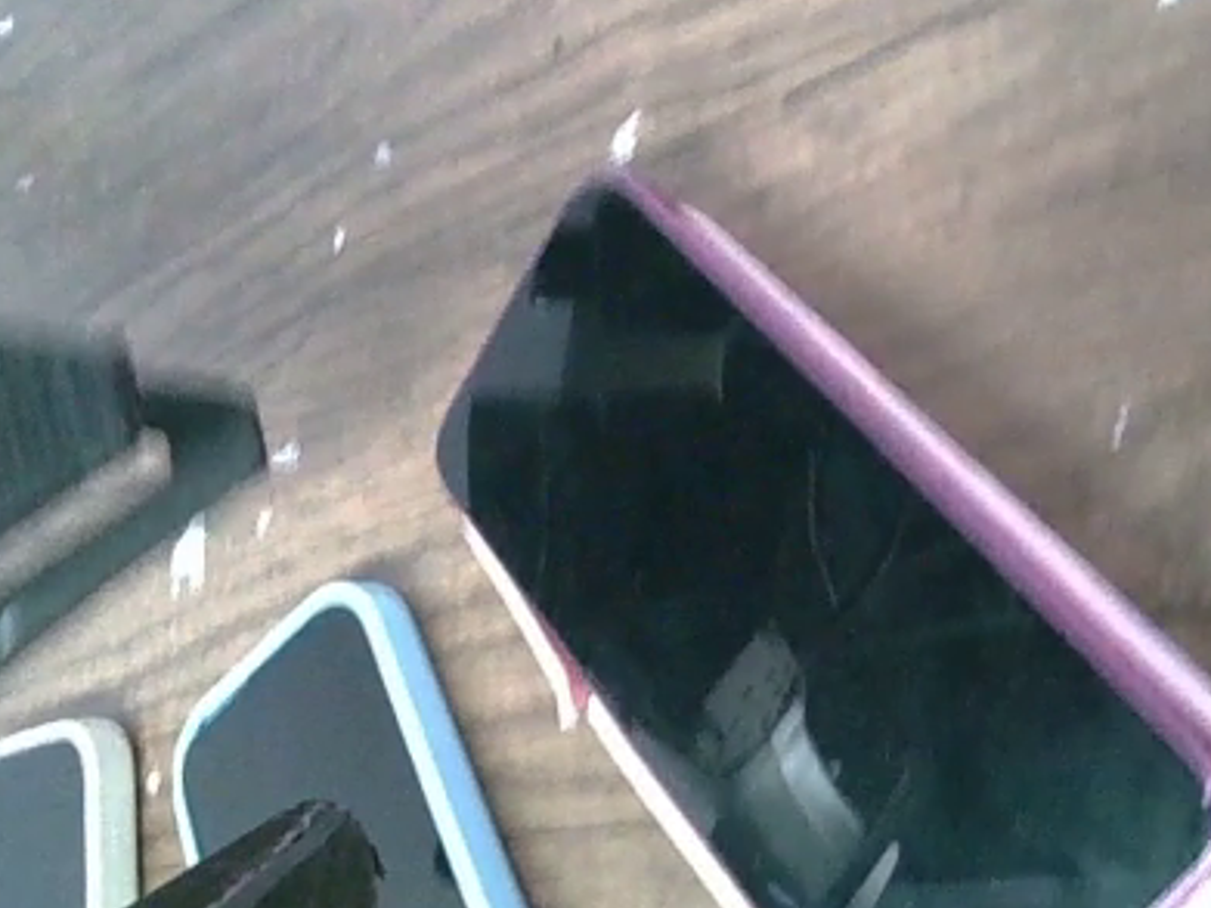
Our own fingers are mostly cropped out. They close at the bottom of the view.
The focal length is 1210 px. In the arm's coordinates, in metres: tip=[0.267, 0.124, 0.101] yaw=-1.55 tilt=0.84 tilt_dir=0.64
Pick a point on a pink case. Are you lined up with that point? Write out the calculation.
Pink case: at (1141, 661)
Spot straight below the gripper: (1116, 814)
Error right in the image ≈ 0.001 m
Error up in the image ≈ 0.020 m
Image right, in the arm's axes = (cos(yaw), sin(yaw)) = (cos(-1.55), sin(-1.55)) = (0.021, -1.000)
Image up, in the arm's axes = (-sin(yaw), cos(yaw)) = (1.000, 0.021)
Move = error right * image right + error up * image up = 0.001 * (0.021, -1.000) + 0.020 * (1.000, 0.021) = (0.020, -0.001) m
New position = tip + move = (0.267, 0.124) + (0.020, -0.001) = (0.287, 0.123) m
Distance to move = sqrt(0.020^2 + (-0.001)^2) = 0.02002 m
Lined up (within 0.02 m)? 0.02002 >= 0.02, so no
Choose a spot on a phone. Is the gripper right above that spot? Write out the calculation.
Phone: at (961, 797)
Spot straight below the gripper: (1116, 814)
Error right in the image ≈ -0.022 m
Error up in the image ≈ 0.001 m
Image right, in the arm's axes = (cos(yaw), sin(yaw)) = (cos(-1.55), sin(-1.55)) = (0.021, -1.000)
Image up, in the arm's axes = (-sin(yaw), cos(yaw)) = (1.000, 0.021)
Move = error right * image right + error up * image up = -0.022 * (0.021, -1.000) + 0.001 * (1.000, 0.021) = (0.001, 0.022) m
New position = tip + move = (0.267, 0.124) + (0.001, 0.022) = (0.268, 0.146) m
Distance to move = sqrt(0.001^2 + 0.022^2) = 0.022 m
Lined up (within 0.02 m)? 0.022 >= 0.02, so no
